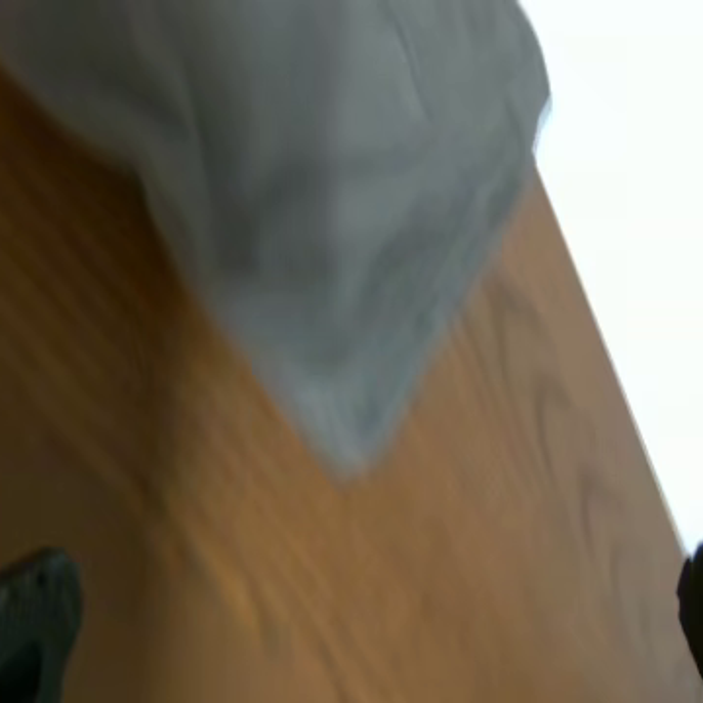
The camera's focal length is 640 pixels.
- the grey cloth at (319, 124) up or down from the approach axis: Up.
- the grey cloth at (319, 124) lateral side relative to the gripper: Left.
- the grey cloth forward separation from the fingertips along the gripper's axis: 213 mm.
